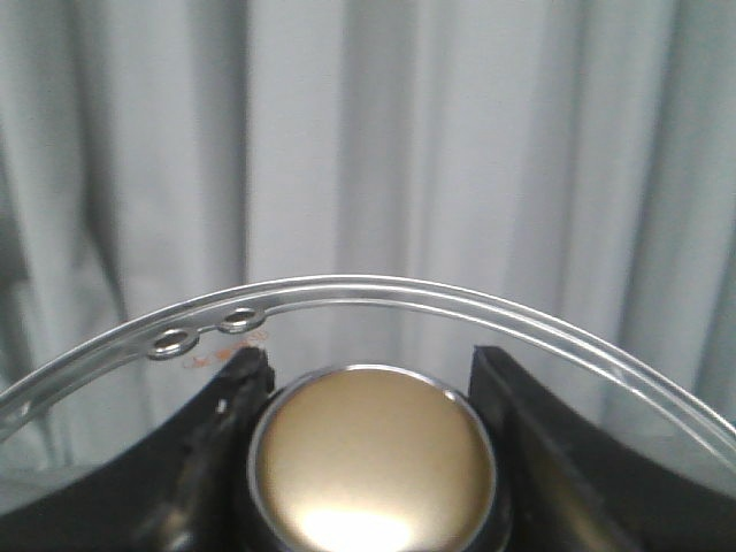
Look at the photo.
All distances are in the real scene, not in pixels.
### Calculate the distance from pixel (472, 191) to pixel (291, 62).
19.1 cm

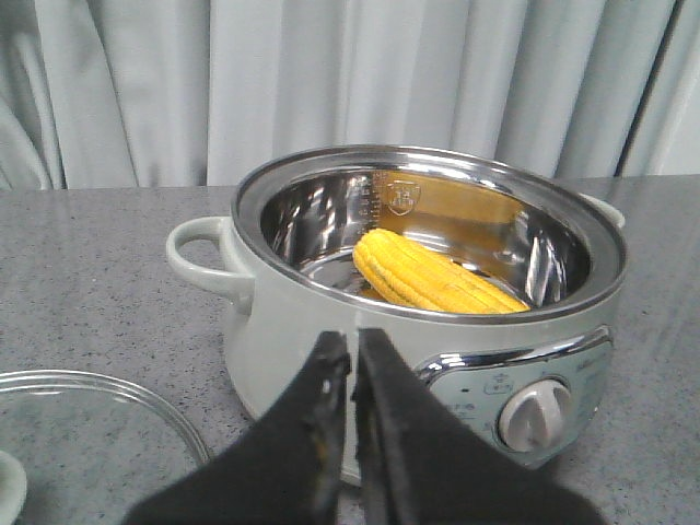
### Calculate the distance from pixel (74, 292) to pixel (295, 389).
45.2 cm

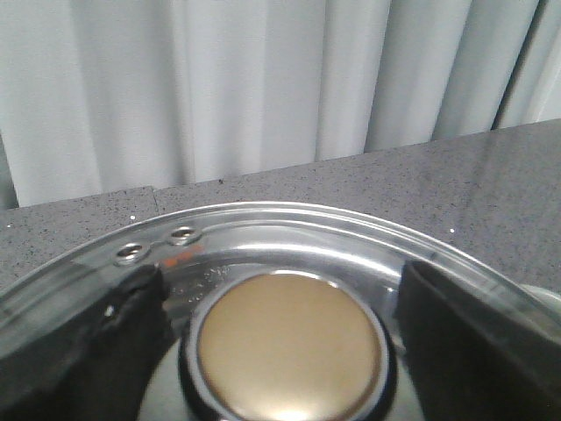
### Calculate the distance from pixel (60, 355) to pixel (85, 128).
38.7 cm

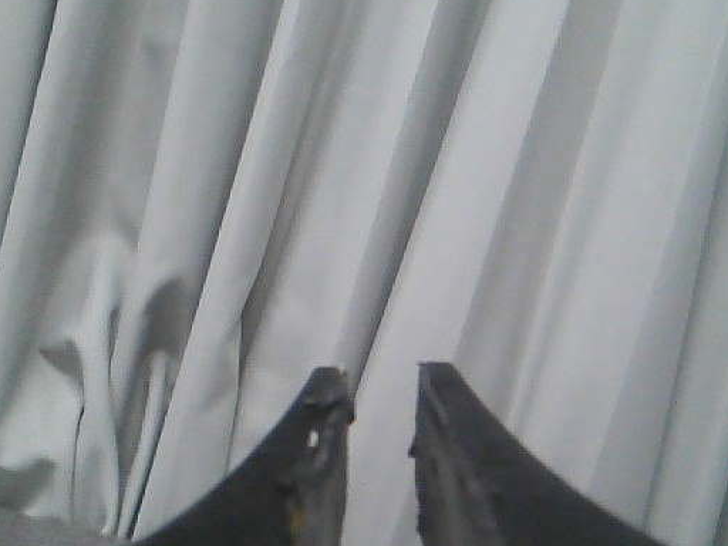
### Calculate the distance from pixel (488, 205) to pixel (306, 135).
19.3 cm

